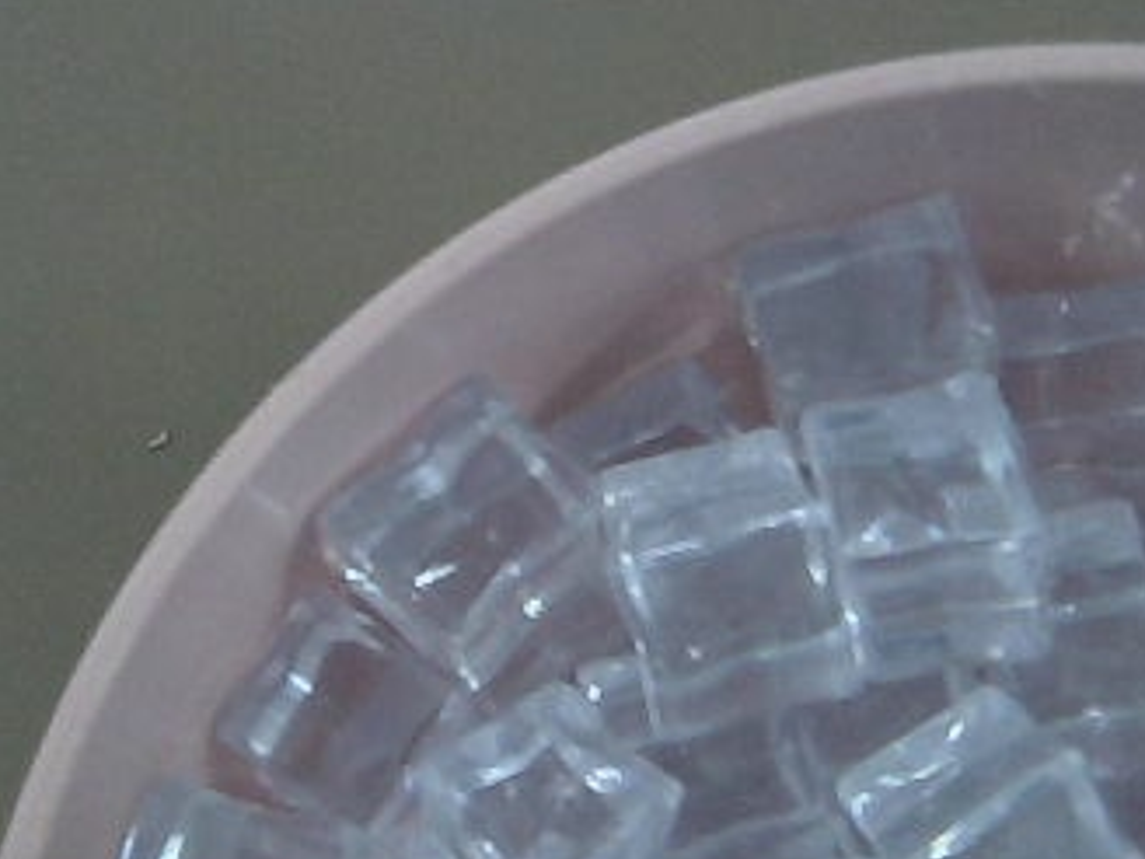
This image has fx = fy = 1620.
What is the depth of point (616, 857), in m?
0.17
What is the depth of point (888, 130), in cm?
15.7
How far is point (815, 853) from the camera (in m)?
0.17
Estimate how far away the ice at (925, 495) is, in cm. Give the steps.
Physical span ~ 3.0 cm
Edges: (901, 393), (966, 661)
Span in the image = sqrt((966 - 901)**2 + (661 - 393)**2) = 276 px
Depth = focal length * physical span / span in the image = 1620 * 3.0 / 276 = 17.6 cm
